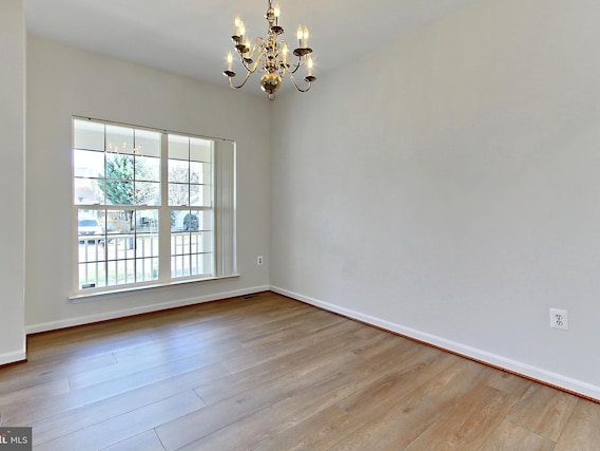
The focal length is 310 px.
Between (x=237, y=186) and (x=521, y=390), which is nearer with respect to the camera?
(x=521, y=390)

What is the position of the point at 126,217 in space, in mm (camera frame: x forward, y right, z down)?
(3458, -1959, -95)

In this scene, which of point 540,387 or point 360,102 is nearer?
point 540,387

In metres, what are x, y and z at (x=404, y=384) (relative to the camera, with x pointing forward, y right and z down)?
(2.11, 0.71, 1.08)

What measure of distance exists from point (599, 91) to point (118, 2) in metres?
3.43

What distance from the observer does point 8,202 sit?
2315 millimetres

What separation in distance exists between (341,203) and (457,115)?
1.43 meters

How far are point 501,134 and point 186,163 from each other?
333 centimetres

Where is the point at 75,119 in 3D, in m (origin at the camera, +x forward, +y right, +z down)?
(3.10, -2.27, -1.07)

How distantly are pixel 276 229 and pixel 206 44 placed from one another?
2.39m

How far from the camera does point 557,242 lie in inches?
82.2

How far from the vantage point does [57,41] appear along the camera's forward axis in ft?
9.63

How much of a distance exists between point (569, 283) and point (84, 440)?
2973mm

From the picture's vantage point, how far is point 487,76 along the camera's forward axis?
2.38 meters

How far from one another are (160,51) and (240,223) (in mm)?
2175

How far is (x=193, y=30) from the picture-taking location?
9.17 ft

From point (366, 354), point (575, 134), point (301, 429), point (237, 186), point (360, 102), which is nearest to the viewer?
point (301, 429)

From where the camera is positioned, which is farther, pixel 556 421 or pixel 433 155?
pixel 433 155

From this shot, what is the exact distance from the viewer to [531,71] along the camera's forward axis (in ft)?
7.09

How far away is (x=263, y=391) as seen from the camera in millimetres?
2013

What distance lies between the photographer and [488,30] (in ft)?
7.72

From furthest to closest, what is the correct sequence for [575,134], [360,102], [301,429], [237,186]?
[237,186]
[360,102]
[575,134]
[301,429]

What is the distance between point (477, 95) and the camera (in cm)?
243
